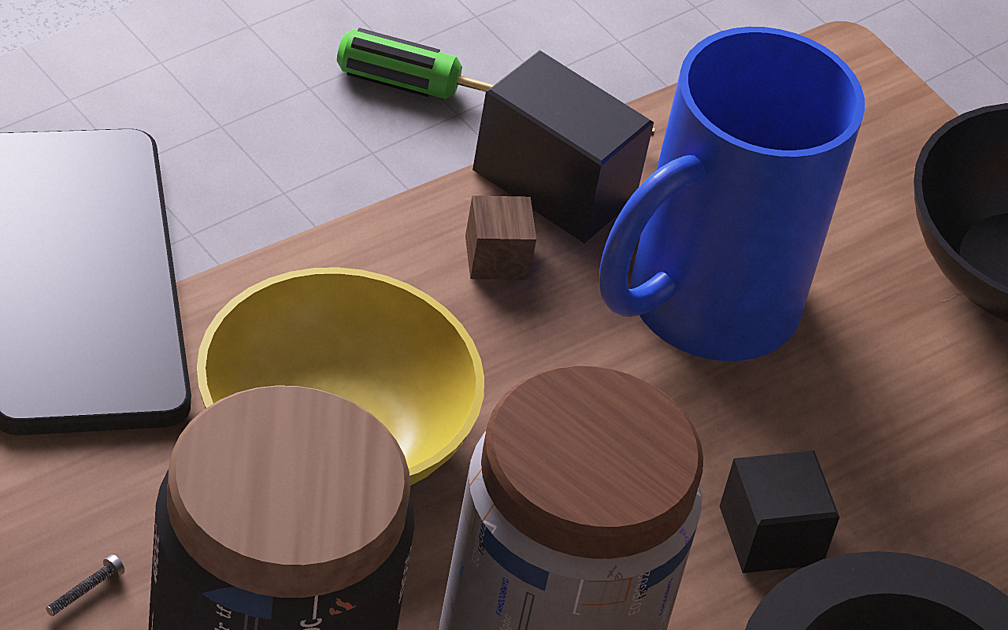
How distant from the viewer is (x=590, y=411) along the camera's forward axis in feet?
2.805

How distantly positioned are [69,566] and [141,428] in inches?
2.49

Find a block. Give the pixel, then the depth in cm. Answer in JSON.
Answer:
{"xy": [561, 145], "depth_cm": 103.5}

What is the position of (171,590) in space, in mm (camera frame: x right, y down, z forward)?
(-98, 81, 818)

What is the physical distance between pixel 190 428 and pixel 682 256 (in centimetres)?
24.4

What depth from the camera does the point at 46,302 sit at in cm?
99.3

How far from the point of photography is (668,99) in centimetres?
111.9

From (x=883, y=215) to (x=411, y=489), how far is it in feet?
0.786

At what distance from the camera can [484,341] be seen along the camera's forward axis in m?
1.019

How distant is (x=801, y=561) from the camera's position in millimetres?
963

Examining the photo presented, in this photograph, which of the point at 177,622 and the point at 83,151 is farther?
the point at 83,151

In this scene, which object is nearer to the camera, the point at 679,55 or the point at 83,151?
the point at 83,151

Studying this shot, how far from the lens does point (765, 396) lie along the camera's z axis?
101.9 centimetres

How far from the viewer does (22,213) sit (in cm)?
102.1

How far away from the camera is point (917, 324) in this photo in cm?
105.3

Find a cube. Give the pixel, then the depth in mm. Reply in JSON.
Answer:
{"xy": [778, 511], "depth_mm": 944}

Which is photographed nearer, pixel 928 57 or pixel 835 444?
pixel 835 444

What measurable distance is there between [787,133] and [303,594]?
312 mm

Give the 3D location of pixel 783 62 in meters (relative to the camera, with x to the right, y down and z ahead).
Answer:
(0.100, -0.091, 1.001)
